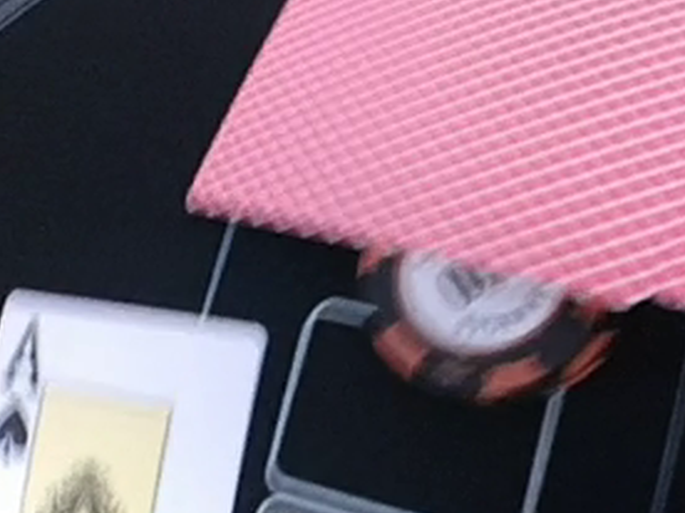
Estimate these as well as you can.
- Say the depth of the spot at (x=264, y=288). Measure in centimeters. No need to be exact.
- 16 cm.
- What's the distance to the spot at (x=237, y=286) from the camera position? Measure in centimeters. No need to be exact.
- 16 cm.
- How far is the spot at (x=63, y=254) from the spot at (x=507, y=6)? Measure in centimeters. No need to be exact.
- 10 cm.
